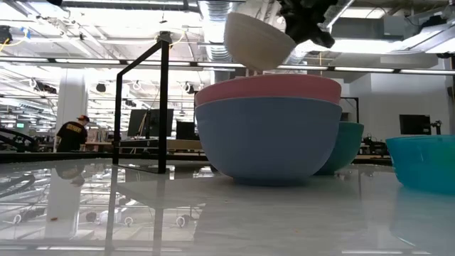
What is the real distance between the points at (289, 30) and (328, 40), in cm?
9.4
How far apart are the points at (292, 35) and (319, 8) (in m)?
0.071
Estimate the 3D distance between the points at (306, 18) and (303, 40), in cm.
4.5
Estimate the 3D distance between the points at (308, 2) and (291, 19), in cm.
4.3
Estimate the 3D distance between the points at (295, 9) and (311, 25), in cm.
6.2
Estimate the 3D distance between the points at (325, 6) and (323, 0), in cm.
1.4
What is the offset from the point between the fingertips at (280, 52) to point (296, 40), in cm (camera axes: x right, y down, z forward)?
3.1, -2.1, -1.5
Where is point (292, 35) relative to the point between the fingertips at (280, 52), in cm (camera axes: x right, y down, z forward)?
1.9, -2.5, -2.8
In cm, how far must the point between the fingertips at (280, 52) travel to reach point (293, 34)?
4.5
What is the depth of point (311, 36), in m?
0.488
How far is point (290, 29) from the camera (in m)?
0.486
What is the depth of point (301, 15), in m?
0.463
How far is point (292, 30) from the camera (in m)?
0.473
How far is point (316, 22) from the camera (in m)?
0.492
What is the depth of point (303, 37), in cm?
48.6
